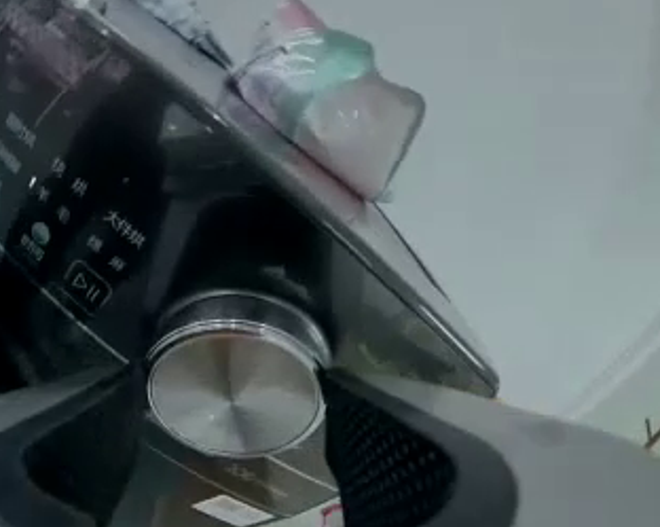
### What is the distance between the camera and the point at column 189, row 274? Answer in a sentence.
Its depth is about 0.101m.

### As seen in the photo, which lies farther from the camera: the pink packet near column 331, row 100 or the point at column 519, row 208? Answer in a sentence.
The more distant is the point at column 519, row 208.

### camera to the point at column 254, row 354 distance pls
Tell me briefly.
0.086m or so.

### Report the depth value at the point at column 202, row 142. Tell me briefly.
Approximately 0.087m.

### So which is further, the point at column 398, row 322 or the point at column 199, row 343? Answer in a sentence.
The point at column 398, row 322 is the more distant one.

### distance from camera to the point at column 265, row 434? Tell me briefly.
Somewhere near 0.099m.

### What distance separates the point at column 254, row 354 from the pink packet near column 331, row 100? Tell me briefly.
Estimated: 0.162m.

